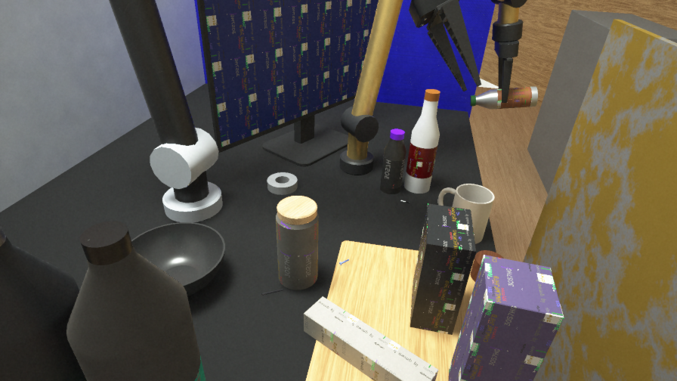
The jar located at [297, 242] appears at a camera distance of 60.7 cm.
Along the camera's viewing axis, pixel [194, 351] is 35.5 cm out.
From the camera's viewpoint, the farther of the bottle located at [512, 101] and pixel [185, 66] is pixel [185, 66].
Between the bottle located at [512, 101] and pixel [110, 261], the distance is 110.2 cm.
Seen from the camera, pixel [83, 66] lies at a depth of 96.4 cm.
